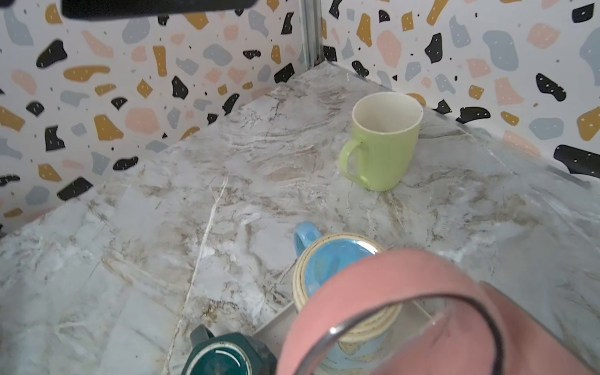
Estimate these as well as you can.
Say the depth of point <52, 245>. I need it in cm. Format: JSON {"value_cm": 43.2}
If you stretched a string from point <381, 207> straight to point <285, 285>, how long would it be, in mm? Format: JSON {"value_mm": 165}
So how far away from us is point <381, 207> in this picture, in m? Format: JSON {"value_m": 0.414}
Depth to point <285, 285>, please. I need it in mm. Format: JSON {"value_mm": 352}
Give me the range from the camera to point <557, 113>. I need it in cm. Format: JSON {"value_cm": 42.5}
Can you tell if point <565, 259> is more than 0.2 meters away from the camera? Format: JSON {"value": true}
